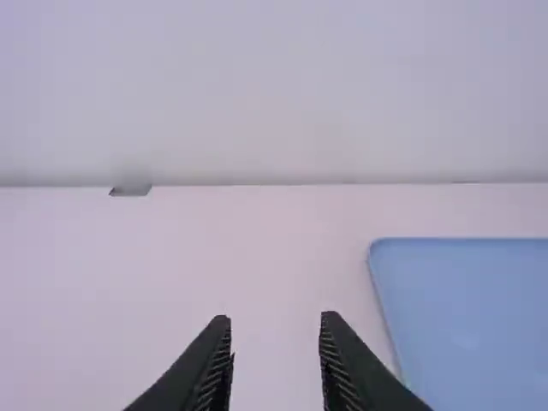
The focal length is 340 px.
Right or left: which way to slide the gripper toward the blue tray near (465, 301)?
right

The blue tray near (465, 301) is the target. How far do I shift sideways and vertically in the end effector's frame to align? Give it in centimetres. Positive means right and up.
20.8, -17.9

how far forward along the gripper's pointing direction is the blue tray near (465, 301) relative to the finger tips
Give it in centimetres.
21.7

